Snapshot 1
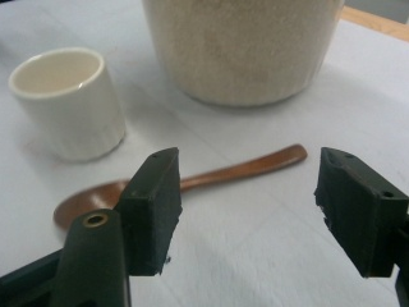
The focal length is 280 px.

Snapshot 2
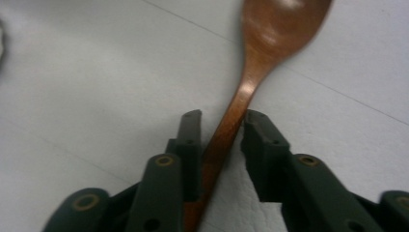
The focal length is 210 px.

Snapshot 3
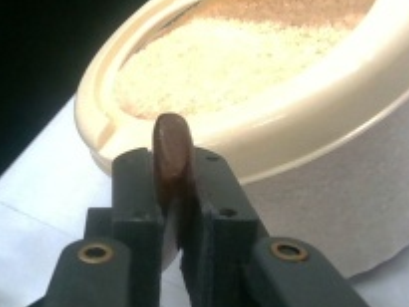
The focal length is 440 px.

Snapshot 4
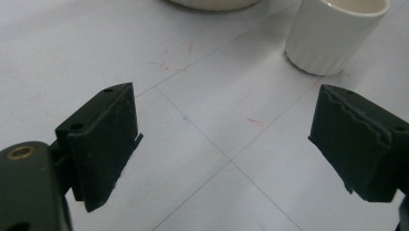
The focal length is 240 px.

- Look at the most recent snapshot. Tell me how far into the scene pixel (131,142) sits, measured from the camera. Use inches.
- around 4.0 inches
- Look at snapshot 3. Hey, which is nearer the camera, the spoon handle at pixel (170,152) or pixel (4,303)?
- the spoon handle at pixel (170,152)
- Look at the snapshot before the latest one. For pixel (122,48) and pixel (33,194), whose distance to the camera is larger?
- pixel (33,194)
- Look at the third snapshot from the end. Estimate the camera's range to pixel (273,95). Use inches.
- around 4.4 inches
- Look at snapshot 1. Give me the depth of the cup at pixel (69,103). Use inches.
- around 7.4 inches
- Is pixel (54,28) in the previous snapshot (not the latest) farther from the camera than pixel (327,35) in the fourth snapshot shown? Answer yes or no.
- yes
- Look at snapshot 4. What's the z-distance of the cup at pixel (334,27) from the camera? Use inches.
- around 7.3 inches
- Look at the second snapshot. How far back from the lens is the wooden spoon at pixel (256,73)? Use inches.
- around 4.1 inches
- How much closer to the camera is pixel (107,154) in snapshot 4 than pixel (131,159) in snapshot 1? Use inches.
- 5.9 inches
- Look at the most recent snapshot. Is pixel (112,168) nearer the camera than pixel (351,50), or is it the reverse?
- pixel (112,168)
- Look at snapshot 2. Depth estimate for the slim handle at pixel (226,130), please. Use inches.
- around 3.8 inches
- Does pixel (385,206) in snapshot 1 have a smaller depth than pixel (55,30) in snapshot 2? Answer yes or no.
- yes
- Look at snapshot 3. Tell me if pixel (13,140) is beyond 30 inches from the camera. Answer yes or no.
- yes
